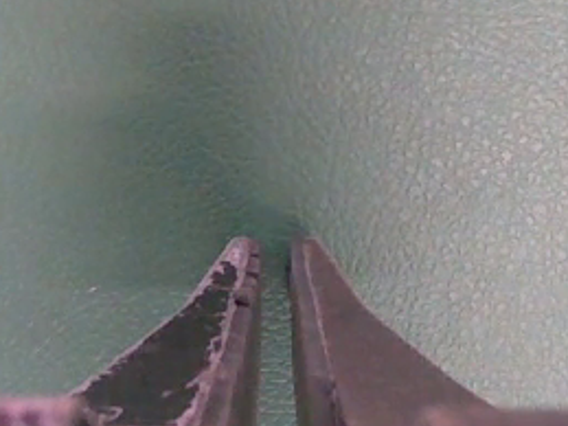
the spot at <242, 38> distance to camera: 14.4 cm
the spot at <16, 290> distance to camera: 15.3 cm
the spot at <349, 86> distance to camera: 14.6 cm
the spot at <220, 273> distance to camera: 12.5 cm
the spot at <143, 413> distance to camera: 7.7 cm
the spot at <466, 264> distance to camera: 15.3 cm
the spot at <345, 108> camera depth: 14.7 cm
